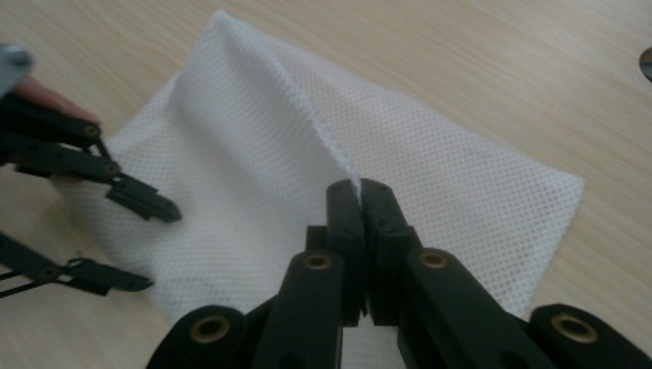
Depth reading at the surface at column 532, row 105? Answer in a sentence. -> The distance from the camera to the surface at column 532, row 105 is 0.246 m.
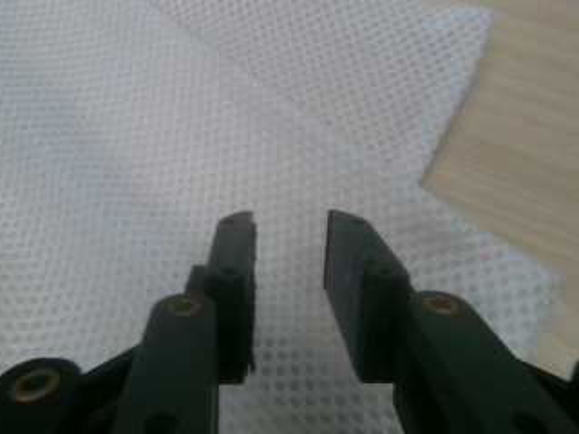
Depth reading at the surface at column 89, row 109? Answer in a sentence. -> The distance from the camera to the surface at column 89, row 109 is 0.152 m.
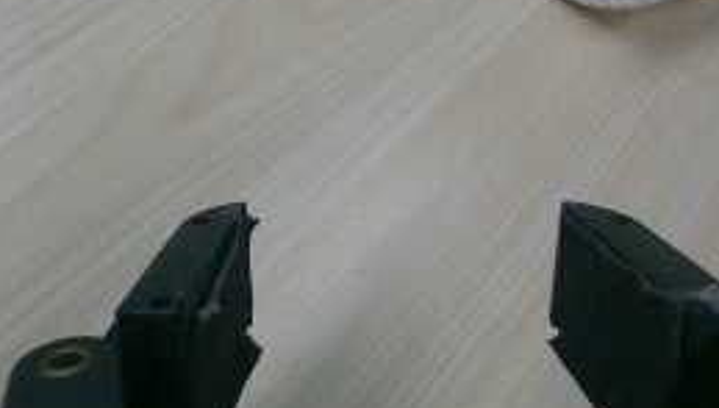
Depth reading at the surface at column 451, row 398? Answer in a sentence. -> The distance from the camera to the surface at column 451, row 398 is 0.142 m.
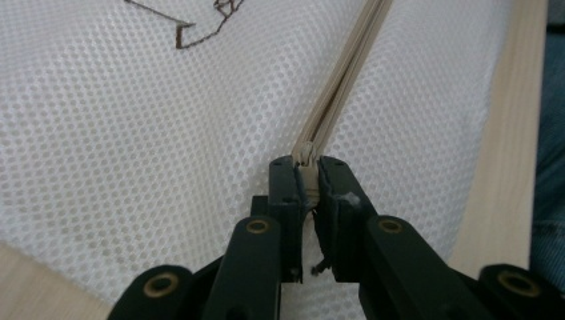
Depth reading at the surface at column 181, row 236? Answer in a sentence. -> The distance from the camera to the surface at column 181, row 236 is 0.100 m.
